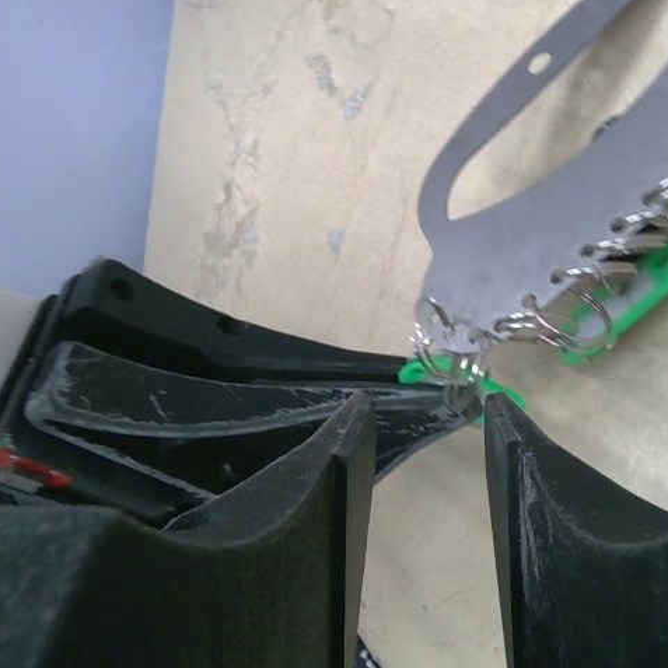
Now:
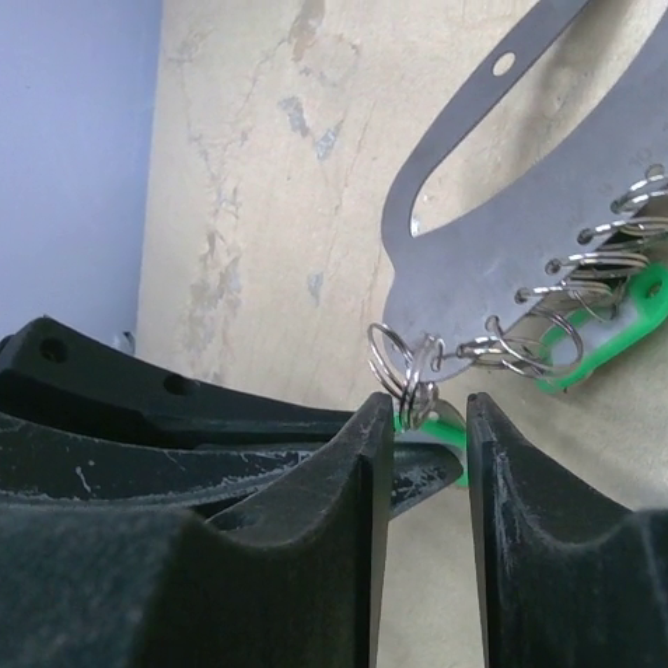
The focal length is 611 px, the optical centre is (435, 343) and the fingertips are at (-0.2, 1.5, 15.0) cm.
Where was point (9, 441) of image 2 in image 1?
[94, 370]
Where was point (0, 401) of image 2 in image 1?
[79, 333]
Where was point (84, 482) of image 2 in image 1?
[159, 408]
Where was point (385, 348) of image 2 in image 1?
[425, 322]
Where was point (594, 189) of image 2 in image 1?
[626, 183]
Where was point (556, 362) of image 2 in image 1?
[583, 335]
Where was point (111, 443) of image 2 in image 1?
[178, 375]
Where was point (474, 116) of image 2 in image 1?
[510, 109]
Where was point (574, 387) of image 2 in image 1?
[598, 357]
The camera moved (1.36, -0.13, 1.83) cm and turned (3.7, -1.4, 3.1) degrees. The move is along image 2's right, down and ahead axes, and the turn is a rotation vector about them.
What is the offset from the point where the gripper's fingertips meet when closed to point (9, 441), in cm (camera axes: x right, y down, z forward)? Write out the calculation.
In image 1: (94, 370)
Lens distortion: small
With the camera's turn undone = (94, 370) rotated by (-3.7, 1.4, -3.1) degrees = (114, 427)
Shift in x = 114 − 9 = 105 px
Pixels from centre = 114 − 435 = -321 px
Depth = (focal length × move right − pixels from centre × move ahead) / shift = (611 × 1.36 − (-321) × 1.83) / 105 = (830.96 − (-587.43)) / 105 = 1418.39 / 105 = 13.5 cm
Right of the camera ≈ -9.6 cm
Down from the camera ≈ 2.2 cm
Offset = (right, down, depth) − fingertips = (-9.6, 2.2, 13.5) − (-0.2, 1.5, 15.0) = (-9.4, 0.7, -1.5) cm
Is that point where the fingertips would close? no
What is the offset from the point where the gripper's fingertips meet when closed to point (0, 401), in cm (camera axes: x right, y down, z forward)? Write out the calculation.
In image 1: (79, 333)
Lens distortion: small
With the camera's turn undone = (79, 333) rotated by (-3.7, 1.4, -3.1) degrees = (99, 391)
Shift in x = 99 − 0 = 99 px
Pixels from centre = 99 − 435 = -336 px
Depth = (focal length × move right − pixels from centre × move ahead) / shift = (611 × 1.36 − (-336) × 1.83) / 99 = (830.96 − (-614.88)) / 99 = 1445.84 / 99 = 14.6 cm
Right of the camera ≈ -10.6 cm
Down from the camera ≈ 1.4 cm
Offset = (right, down, depth) − fingertips = (-10.6, 1.4, 14.6) − (-0.2, 1.5, 15.0) = (-10.4, -0.1, -0.4) cm
Is that point where the fingertips would close? no
